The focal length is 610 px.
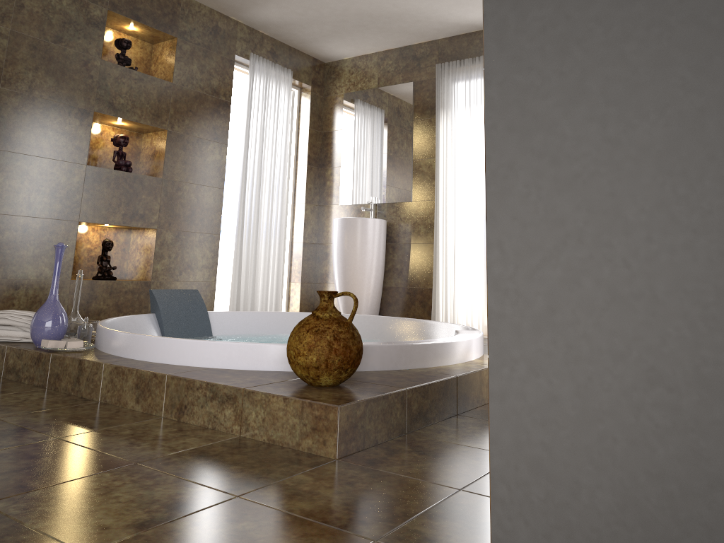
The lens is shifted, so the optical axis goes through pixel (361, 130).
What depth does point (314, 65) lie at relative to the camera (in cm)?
597

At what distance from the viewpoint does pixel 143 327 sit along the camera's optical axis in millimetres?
3094

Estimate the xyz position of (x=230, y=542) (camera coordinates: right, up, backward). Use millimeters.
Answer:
(-221, -691, -1026)

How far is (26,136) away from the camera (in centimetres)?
361

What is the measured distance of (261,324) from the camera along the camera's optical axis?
363cm

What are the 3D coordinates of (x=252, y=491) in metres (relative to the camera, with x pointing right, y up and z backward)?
(-0.23, -0.75, -1.27)

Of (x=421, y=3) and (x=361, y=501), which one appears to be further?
(x=421, y=3)

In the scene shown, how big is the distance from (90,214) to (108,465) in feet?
9.00

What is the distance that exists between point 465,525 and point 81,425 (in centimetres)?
117

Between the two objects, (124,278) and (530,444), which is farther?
(124,278)

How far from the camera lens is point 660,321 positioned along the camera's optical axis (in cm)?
63

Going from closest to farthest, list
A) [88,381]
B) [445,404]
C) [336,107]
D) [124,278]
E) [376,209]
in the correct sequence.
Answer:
1. [445,404]
2. [88,381]
3. [124,278]
4. [376,209]
5. [336,107]

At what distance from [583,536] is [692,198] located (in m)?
0.36

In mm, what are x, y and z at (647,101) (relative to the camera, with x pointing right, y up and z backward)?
(317, 33, -678)

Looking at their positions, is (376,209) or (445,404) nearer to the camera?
(445,404)

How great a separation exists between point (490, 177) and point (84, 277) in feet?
13.2

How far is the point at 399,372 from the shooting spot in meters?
2.10

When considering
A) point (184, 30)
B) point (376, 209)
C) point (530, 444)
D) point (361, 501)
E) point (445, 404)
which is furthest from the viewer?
point (376, 209)

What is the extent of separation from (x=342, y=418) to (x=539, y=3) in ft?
3.94

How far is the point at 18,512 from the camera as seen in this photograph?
1121 mm

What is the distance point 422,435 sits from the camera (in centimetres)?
176

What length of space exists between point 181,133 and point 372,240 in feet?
5.71

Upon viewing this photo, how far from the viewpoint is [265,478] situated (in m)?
1.35
